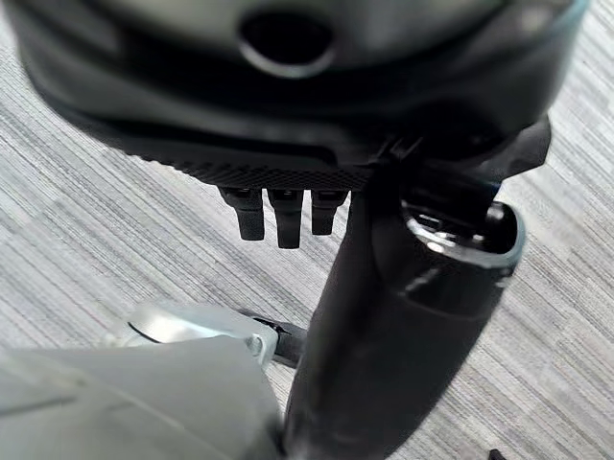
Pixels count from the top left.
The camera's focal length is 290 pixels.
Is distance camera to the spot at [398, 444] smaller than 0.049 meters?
no

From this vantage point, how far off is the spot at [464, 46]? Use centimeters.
roughly 4.7 centimeters

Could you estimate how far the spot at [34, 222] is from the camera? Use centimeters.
roughly 54.4 centimeters

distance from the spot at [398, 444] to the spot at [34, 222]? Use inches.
roughly 28.6 inches

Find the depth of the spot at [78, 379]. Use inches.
roughly 4.5 inches

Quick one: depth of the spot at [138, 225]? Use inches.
roughly 22.2 inches

